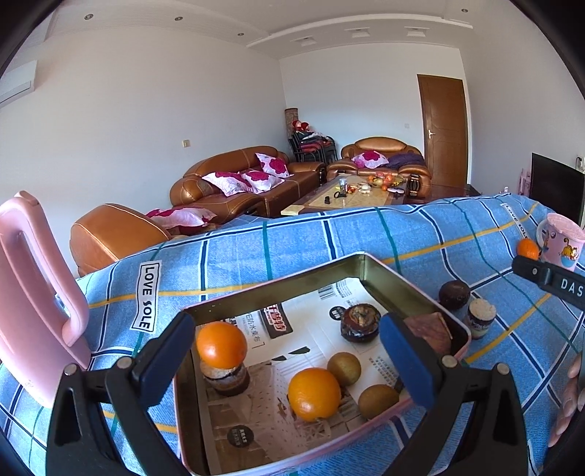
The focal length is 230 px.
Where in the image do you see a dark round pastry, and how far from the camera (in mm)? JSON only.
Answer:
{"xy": [360, 323], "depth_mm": 174}

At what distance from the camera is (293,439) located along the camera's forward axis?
0.369 feet

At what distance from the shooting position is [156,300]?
23.1cm

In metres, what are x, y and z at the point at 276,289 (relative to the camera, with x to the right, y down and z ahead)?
(-0.009, 0.036, 0.210)

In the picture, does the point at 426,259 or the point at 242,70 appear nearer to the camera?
the point at 426,259

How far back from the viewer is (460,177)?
297.7cm

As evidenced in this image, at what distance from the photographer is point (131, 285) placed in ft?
0.784

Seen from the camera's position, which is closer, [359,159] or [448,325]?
[448,325]

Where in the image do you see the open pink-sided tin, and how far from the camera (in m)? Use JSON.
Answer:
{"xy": [390, 290], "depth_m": 0.201}

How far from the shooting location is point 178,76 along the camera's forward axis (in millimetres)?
1827

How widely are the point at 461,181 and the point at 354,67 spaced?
2821mm

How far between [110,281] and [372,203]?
147.9 cm

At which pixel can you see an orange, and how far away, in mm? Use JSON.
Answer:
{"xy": [314, 394], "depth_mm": 119}

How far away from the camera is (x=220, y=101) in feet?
8.084

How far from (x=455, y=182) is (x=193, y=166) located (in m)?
4.208

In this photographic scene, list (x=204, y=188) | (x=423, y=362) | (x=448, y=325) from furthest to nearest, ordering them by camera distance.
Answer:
(x=204, y=188) → (x=448, y=325) → (x=423, y=362)

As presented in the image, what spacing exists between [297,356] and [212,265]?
143mm

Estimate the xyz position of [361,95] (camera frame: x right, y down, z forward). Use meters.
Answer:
(1.340, -2.741, 3.110)

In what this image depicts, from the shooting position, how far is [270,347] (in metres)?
0.189

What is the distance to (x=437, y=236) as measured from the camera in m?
0.253
